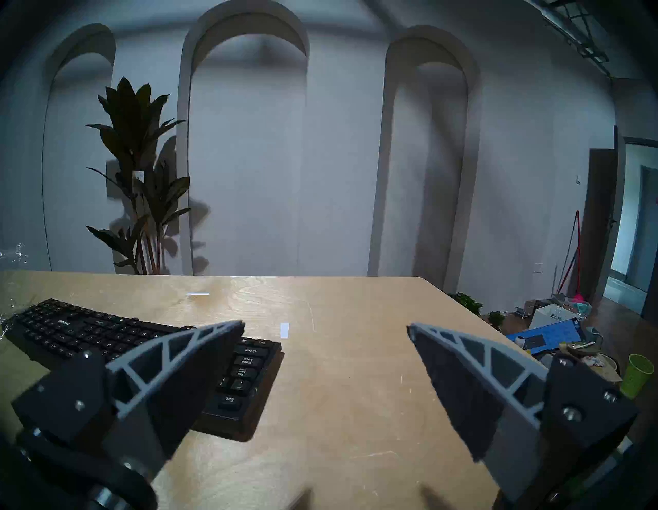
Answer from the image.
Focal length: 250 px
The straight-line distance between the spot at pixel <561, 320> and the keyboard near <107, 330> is 6.9 feet.
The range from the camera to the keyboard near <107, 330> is 0.9 feet.
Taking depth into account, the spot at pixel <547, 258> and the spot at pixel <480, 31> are 7.3 feet apart.
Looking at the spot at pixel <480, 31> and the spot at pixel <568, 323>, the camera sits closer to the spot at pixel <568, 323>.
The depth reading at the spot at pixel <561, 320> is 4.4 feet.
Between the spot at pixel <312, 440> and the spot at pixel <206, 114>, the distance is 6.5 feet.
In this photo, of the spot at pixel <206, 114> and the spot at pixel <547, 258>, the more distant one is the spot at pixel <547, 258>.
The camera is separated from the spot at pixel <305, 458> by 0.6 feet.
